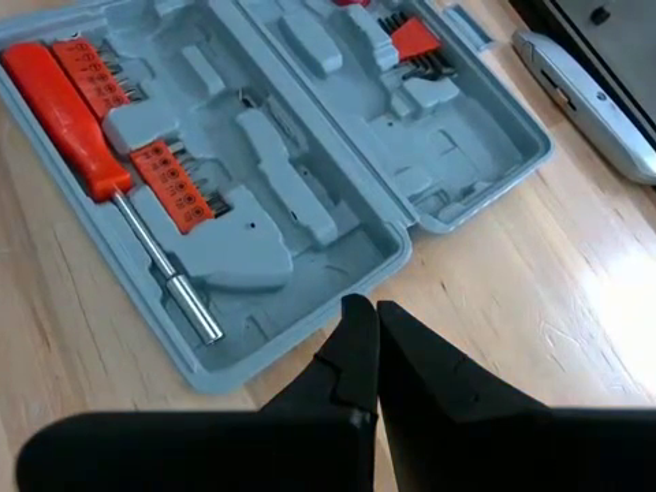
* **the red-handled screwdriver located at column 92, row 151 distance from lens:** 20.7 centimeters.
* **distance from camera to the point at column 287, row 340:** 18.9 centimeters.
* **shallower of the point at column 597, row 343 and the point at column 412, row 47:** The point at column 597, row 343.
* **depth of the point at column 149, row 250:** 20.1 centimeters.
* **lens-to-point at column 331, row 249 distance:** 22.4 centimeters.
